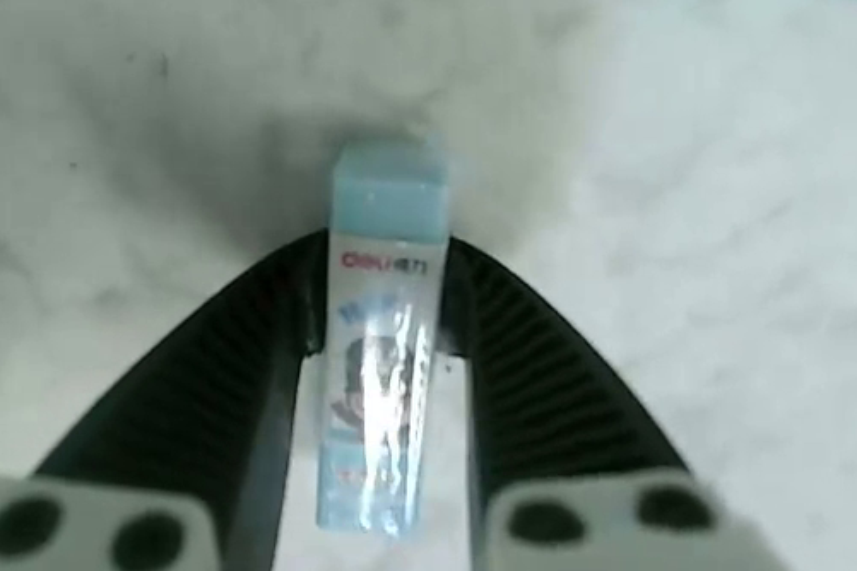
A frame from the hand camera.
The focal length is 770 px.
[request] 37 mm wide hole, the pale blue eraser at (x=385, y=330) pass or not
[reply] yep
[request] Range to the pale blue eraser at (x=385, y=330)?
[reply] 119 mm
